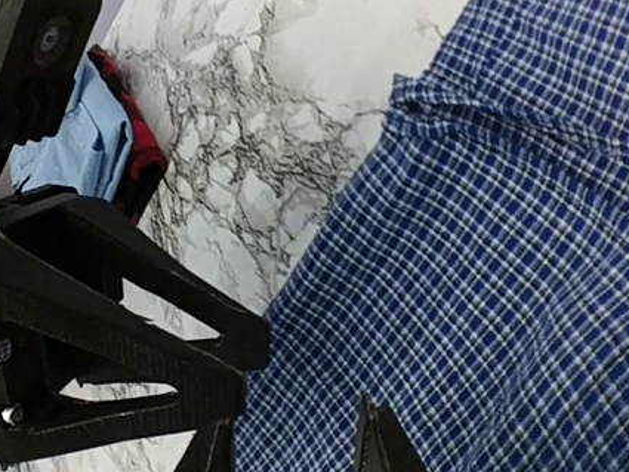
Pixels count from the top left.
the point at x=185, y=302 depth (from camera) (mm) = 147
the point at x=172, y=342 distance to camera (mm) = 118
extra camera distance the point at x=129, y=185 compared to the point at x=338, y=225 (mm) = 155
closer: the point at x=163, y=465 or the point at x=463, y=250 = point at x=463, y=250
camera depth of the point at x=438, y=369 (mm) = 161
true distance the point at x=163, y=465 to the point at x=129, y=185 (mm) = 191
